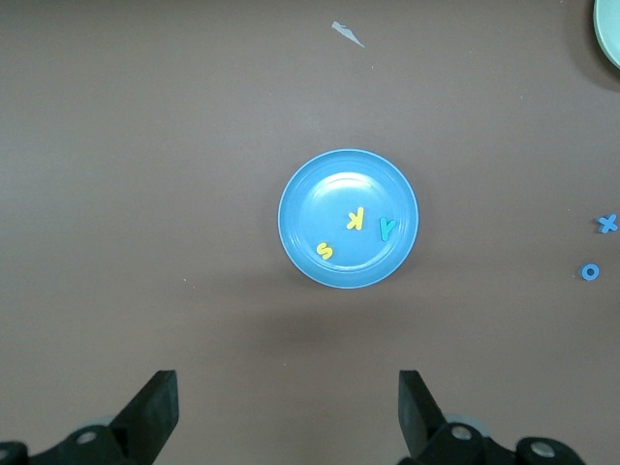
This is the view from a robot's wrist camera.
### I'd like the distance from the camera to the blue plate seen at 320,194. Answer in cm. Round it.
About 54 centimeters.

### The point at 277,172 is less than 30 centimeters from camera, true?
Nope.

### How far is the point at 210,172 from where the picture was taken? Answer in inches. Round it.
About 22 inches.

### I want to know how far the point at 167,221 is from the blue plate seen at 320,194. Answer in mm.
About 232 millimeters.

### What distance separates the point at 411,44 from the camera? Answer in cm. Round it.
About 52 centimeters.

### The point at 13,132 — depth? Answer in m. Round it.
About 0.55 meters.

